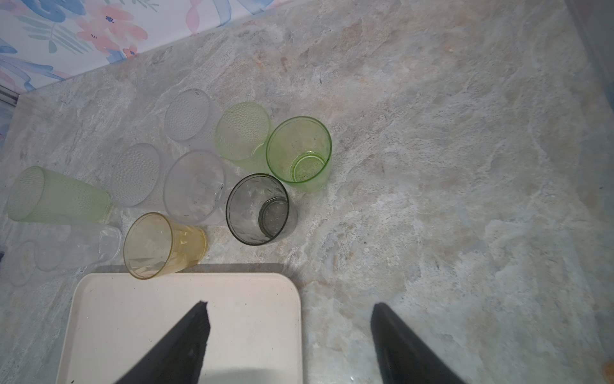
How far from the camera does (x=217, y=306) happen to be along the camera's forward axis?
0.296m

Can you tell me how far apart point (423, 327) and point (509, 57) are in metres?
0.326

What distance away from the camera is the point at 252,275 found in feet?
0.940

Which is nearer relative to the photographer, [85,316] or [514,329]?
[514,329]

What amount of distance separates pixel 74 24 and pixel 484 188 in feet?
2.510

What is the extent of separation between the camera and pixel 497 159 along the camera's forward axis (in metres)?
0.250

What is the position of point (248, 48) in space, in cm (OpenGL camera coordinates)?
(-7.7, 24.6, -39.5)

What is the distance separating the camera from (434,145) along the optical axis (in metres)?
0.272

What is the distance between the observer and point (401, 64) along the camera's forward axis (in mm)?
309

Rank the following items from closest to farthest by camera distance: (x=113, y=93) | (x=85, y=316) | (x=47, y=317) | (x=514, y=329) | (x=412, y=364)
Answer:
1. (x=412, y=364)
2. (x=514, y=329)
3. (x=85, y=316)
4. (x=47, y=317)
5. (x=113, y=93)

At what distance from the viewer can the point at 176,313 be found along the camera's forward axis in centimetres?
31.0

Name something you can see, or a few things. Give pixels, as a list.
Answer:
- smoky grey glass [259, 210]

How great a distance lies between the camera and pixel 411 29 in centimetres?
31.7

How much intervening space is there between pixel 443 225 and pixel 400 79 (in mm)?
195

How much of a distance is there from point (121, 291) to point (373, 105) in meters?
0.470

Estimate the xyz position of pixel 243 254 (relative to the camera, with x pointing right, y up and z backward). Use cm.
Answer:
(-6.8, -8.4, -30.6)

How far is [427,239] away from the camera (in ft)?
0.822

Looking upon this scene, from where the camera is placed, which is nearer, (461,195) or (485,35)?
(461,195)
